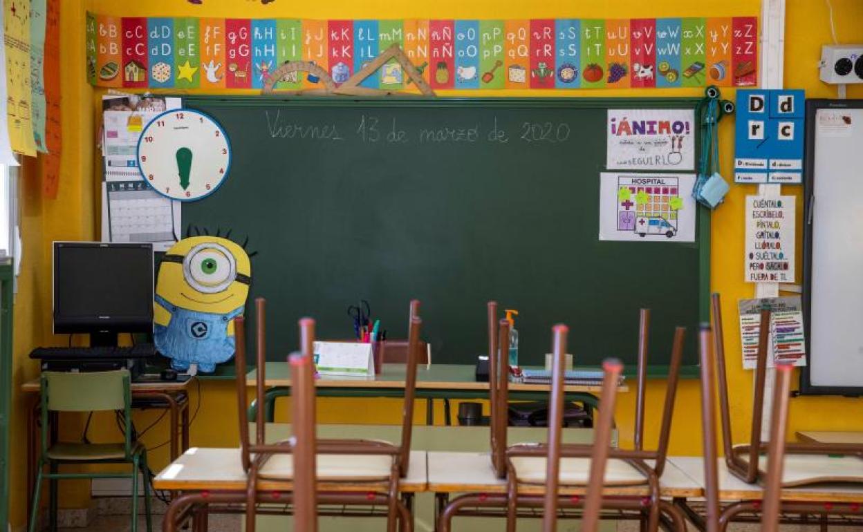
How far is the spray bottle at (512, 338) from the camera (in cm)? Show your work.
Opposite edges: (511, 309), (512, 368)
Actual size ≈ 26.9 cm
Size in the image = √((512 - 511)² + (368 - 309)²) = 59 px
Focal length ≈ 920 px
Depth = focal length × actual size / size in the image = 920 × 26.9 / 59 = 419.5 cm
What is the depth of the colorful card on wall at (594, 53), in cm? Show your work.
Opposite edges: (593, 19), (593, 88)
Actual size ≈ 33.8 cm
Size in the image = 88 - 19 = 69 px
Depth = focal length × actual size / size in the image = 920 × 33.8 / 69 = 450.7 cm
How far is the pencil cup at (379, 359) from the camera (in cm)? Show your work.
Opposite edges: (378, 340), (378, 374)
Actual size ≈ 14.3 cm
Size in the image = 374 - 340 = 34 px
Depth = focal length × actual size / size in the image = 920 × 14.3 / 34 = 386.9 cm
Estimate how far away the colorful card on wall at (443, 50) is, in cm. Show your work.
Opposite edges: (441, 20), (441, 89)
Actual size ≈ 34.2 cm
Size in the image = 89 - 20 = 69 px
Depth = focal length × actual size / size in the image = 920 × 34.2 / 69 = 456.0 cm
